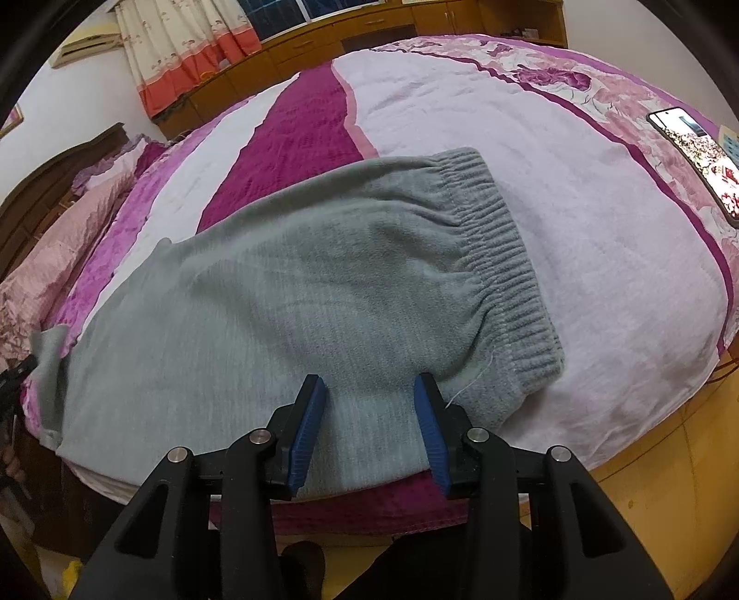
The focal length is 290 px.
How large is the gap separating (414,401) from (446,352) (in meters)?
0.02

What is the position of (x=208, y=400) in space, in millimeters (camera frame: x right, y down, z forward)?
(-84, 48, 129)

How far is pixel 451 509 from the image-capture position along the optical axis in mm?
90

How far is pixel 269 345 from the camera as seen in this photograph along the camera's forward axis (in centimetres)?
13.2

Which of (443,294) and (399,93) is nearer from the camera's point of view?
(443,294)

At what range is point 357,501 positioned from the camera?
10.2cm

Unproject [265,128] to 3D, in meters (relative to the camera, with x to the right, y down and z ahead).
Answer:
(-0.179, -0.317, 0.400)

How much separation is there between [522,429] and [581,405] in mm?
28

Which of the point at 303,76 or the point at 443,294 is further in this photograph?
the point at 303,76

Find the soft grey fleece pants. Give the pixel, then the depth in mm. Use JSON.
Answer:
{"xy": [287, 295], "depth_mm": 138}

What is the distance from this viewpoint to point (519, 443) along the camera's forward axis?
0.09 meters

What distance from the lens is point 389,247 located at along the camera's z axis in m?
0.13

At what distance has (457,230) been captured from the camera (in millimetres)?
119

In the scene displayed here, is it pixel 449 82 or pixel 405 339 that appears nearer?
pixel 405 339

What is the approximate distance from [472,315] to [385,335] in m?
0.04

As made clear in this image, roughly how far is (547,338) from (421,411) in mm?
54

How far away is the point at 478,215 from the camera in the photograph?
118 mm

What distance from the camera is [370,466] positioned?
0.10 meters
